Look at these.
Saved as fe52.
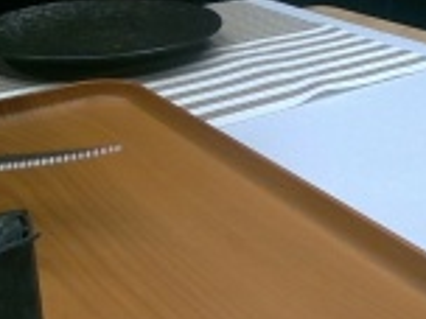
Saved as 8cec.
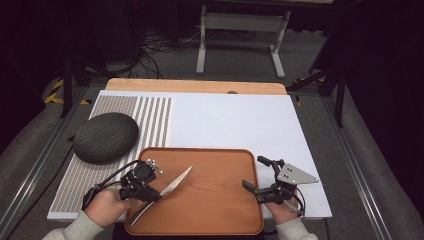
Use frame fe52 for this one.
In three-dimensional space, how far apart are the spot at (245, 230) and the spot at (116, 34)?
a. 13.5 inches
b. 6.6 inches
a

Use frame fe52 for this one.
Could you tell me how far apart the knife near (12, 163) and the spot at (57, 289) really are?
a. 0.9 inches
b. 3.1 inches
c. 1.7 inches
b

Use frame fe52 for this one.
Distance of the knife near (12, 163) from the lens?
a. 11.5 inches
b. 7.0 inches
a

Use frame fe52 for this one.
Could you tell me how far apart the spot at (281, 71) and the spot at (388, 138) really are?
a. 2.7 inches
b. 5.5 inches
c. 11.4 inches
b

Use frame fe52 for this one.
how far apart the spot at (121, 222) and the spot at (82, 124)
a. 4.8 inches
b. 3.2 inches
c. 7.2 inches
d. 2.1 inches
a

